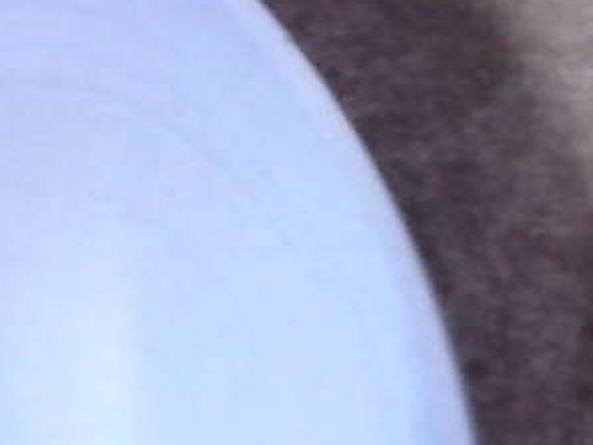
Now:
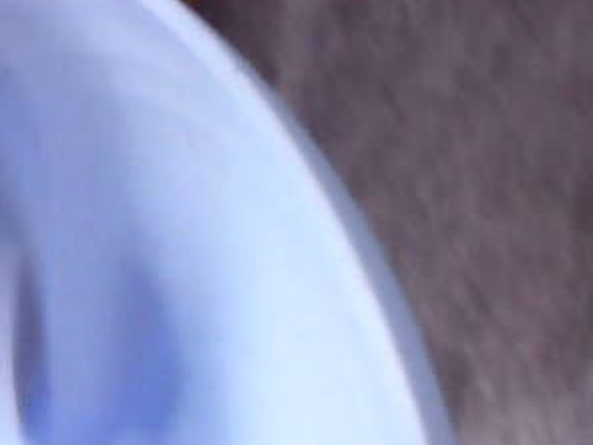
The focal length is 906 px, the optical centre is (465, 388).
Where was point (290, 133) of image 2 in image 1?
moved
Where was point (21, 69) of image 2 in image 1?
out of view
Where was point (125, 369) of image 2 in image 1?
out of view
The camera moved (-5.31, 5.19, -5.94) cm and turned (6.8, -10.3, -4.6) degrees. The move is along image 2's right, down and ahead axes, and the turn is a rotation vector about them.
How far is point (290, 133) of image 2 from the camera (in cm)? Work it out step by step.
Match in image 1: it moved, so can't triangulate
Estimated depth ~ 9.9 cm
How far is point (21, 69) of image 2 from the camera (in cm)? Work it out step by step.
Match in image 1: out of view, so can't triangulate
Estimated depth ~ 15.9 cm
